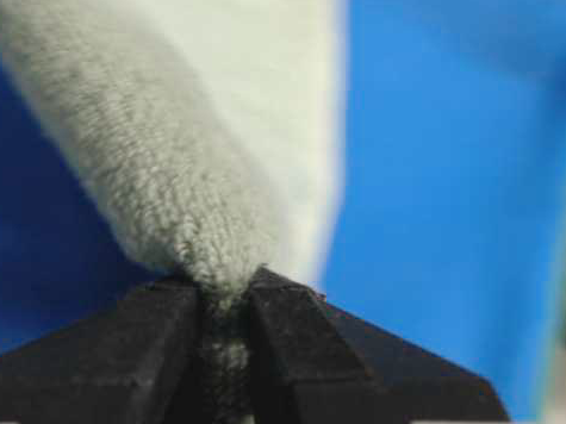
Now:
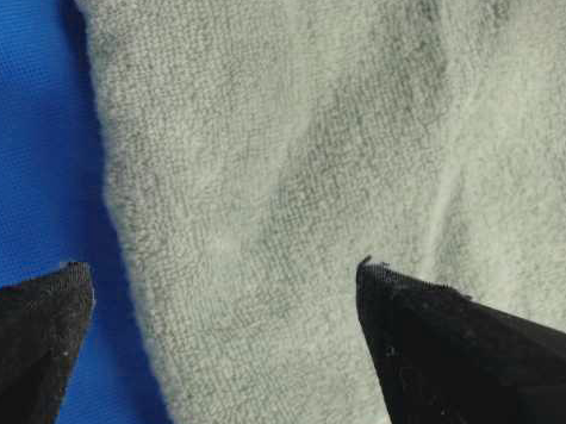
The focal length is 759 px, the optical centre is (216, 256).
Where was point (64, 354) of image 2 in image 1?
on the gripper
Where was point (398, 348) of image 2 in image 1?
on the gripper
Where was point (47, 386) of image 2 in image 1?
on the gripper
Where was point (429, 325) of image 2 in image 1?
on the gripper
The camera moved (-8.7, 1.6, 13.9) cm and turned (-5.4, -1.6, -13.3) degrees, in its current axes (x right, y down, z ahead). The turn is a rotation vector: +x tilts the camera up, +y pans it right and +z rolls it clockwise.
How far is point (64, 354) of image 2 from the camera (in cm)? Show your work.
In image 1: it moves with the camera, so can't triangulate
Depth ≈ 14.8 cm
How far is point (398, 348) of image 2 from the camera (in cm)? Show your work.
In image 1: it moves with the camera, so can't triangulate
Depth ≈ 13.6 cm
